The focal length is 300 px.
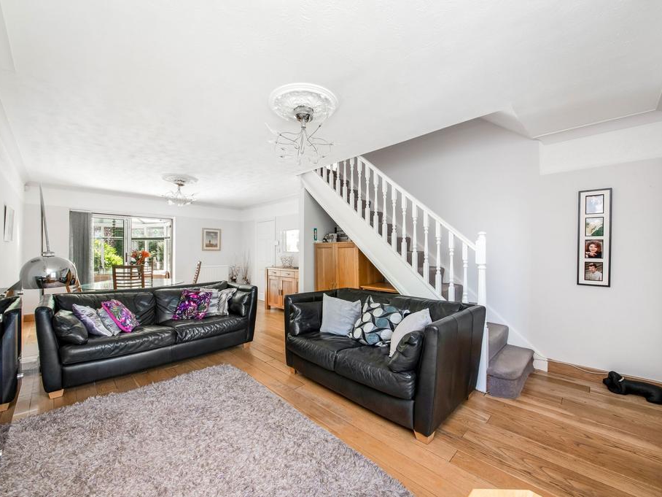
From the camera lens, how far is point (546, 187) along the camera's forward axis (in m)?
3.28

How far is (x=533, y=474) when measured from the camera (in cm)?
172

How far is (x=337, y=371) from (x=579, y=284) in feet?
8.63

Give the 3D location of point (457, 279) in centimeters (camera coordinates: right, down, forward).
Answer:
(164, 40, 392)

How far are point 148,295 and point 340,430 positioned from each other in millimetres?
2874

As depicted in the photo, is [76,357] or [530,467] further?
[76,357]

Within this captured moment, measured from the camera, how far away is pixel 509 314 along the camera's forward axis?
3505 mm

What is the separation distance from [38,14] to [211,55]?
825mm

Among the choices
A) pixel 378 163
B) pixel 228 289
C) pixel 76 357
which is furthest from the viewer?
pixel 378 163

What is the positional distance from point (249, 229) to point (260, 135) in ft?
17.0

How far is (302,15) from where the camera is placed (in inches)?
61.3

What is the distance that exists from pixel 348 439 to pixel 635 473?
5.39ft

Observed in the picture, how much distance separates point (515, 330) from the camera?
136 inches

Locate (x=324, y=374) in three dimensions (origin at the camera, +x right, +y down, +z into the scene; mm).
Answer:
(-55, 1102, 2644)

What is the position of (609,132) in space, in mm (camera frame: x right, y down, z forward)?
(2670, -1112, 2915)

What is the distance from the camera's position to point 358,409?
2407mm

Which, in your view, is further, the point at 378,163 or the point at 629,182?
the point at 378,163

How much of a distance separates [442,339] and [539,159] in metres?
2.59

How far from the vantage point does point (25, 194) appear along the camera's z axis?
17.2 feet

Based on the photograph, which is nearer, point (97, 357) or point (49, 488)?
point (49, 488)

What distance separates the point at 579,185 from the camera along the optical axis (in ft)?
10.1

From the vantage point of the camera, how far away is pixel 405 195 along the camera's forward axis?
3.59 m

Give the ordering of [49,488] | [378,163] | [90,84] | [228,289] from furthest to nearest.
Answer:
[378,163], [228,289], [90,84], [49,488]
